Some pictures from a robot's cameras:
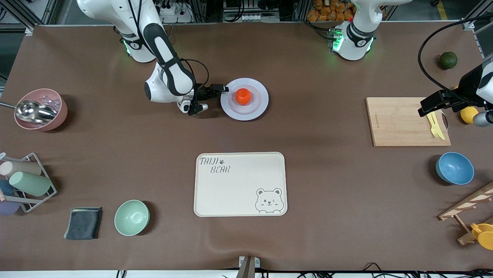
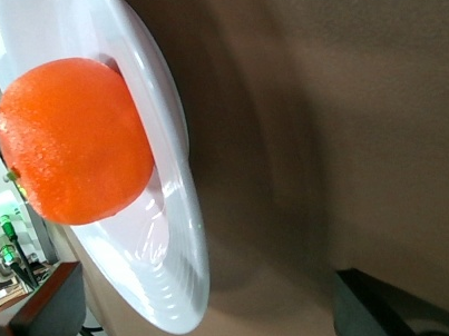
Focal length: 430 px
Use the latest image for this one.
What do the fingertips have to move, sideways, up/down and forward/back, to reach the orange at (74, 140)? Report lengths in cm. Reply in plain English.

5.5 centimetres left, 4.7 centimetres up and 1.1 centimetres forward in the hand's frame.

